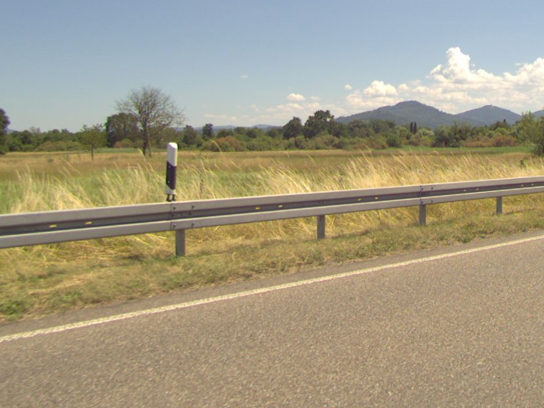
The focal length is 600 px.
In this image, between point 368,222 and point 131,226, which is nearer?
point 131,226

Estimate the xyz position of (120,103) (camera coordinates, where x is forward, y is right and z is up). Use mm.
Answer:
(80366, -19428, 12630)

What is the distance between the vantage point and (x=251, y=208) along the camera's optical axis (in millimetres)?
7461

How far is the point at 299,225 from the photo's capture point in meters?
9.97

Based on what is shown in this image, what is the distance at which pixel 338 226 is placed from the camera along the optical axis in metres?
10.0

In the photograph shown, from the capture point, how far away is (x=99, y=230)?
21.1ft

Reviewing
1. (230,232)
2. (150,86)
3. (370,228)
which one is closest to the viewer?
(370,228)

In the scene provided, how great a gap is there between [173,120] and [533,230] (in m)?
74.2

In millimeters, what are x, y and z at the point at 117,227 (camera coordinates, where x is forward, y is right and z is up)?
(6540, -1575, -213)

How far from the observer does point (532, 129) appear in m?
53.3

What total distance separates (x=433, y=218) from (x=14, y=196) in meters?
22.0

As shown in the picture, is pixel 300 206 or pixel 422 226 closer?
pixel 300 206

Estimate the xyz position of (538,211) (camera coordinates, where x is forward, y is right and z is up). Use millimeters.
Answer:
(10322, 4746, -145)

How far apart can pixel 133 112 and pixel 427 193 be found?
74737mm

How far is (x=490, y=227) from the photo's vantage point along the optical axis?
29.5 feet

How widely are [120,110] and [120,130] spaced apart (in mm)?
2495

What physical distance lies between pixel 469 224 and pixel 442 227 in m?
0.59

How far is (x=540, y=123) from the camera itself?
54.1 meters

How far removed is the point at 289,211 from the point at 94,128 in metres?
79.3

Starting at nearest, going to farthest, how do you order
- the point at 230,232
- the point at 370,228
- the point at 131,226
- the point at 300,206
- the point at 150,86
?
the point at 131,226 < the point at 300,206 < the point at 370,228 < the point at 230,232 < the point at 150,86

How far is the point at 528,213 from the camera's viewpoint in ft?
33.3

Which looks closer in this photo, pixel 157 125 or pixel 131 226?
pixel 131 226

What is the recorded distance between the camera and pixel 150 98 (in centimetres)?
7920
